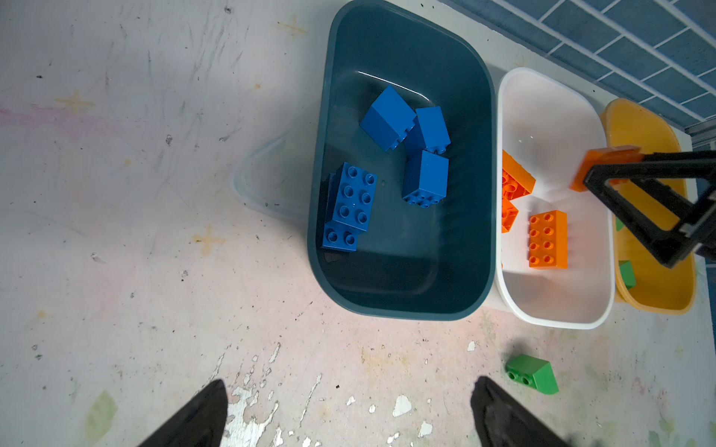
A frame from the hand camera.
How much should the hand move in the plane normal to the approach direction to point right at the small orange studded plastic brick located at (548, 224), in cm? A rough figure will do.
Shift 25 cm right and 3 cm down.
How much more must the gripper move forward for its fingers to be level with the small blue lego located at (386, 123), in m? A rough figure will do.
About 0.20 m, forward only.
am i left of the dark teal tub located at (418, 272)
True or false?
True
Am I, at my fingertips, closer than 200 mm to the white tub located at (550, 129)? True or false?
False
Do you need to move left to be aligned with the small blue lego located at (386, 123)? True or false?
False
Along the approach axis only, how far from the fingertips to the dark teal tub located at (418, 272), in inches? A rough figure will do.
Looks like 6 in.
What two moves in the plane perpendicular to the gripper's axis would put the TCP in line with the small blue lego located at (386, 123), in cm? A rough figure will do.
Shift 4 cm right and 8 cm up.
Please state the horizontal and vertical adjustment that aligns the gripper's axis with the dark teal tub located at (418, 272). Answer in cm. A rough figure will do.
The gripper should go 8 cm right and 6 cm down.
